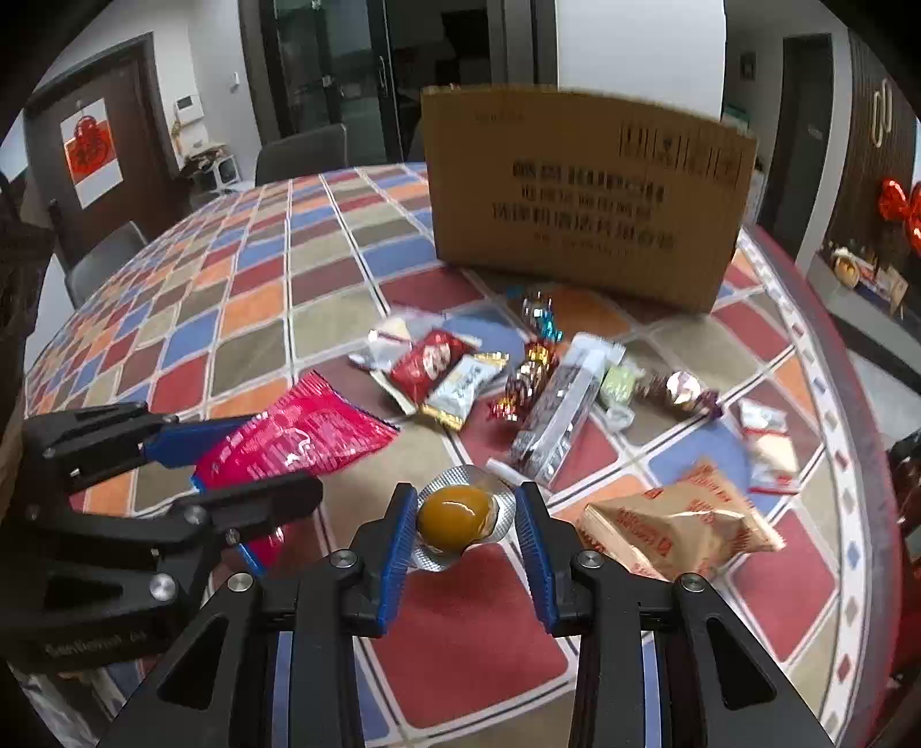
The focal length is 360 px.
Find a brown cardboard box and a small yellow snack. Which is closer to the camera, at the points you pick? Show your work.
Brown cardboard box: at (609, 193), depth ≈ 19.0 cm
Small yellow snack: at (455, 518), depth ≈ 10.3 cm
Depths: 10.3 < 19.0
Answer: small yellow snack
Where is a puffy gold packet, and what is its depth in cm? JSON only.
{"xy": [695, 523], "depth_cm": 9.9}
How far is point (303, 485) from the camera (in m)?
0.103
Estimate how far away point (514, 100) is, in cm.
16.2
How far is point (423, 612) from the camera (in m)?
0.122
